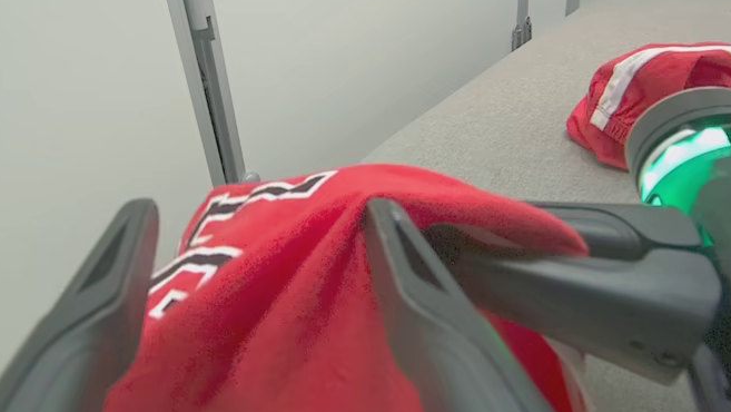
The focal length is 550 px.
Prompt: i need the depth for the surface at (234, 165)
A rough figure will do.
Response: 83 cm

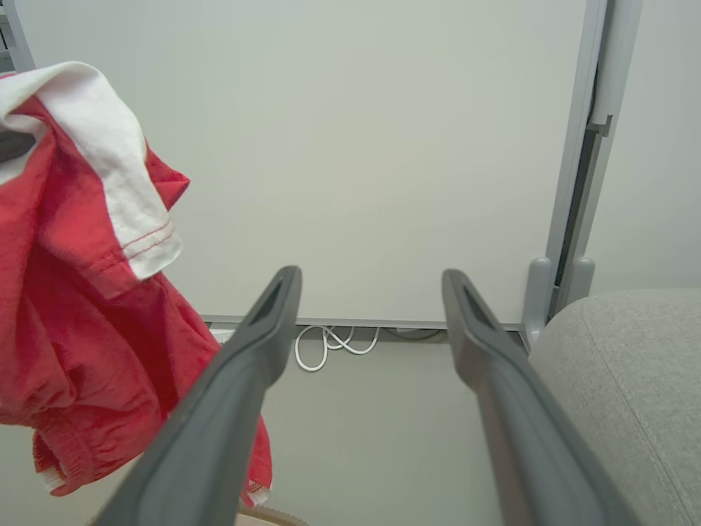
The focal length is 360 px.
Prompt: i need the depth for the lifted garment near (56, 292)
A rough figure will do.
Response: 18 cm

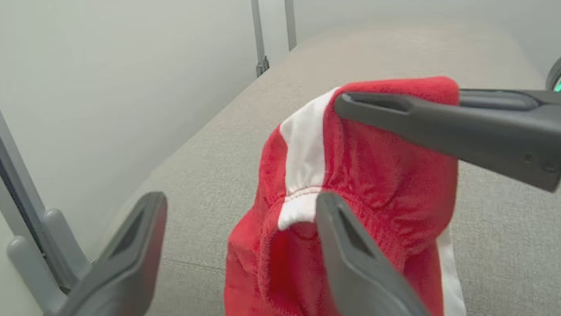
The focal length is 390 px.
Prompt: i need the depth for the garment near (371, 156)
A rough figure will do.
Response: 16 cm

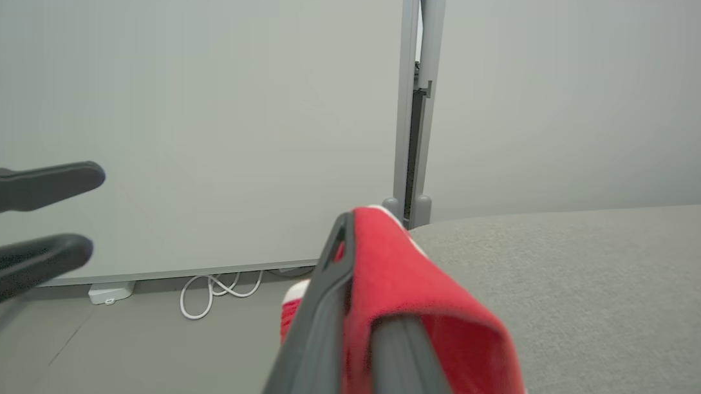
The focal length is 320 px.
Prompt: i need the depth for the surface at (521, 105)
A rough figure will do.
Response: 66 cm

